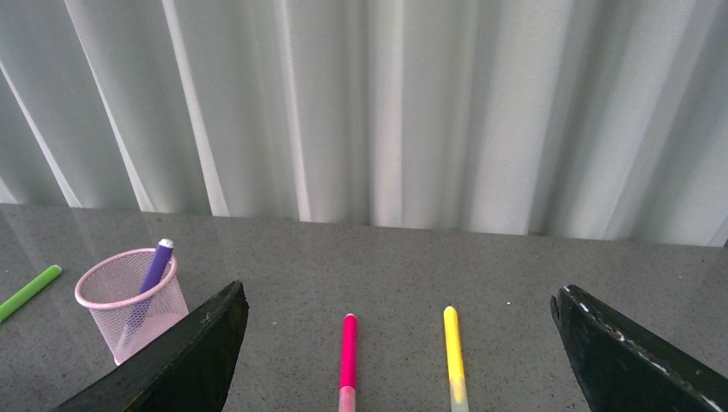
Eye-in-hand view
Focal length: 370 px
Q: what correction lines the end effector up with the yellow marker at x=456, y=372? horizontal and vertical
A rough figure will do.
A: right by 8 centimetres, then down by 25 centimetres
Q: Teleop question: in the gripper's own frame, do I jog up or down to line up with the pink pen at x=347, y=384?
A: down
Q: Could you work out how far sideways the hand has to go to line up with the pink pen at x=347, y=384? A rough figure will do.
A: left by 3 centimetres
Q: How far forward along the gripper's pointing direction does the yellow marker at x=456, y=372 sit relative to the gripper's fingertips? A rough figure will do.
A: 17 centimetres
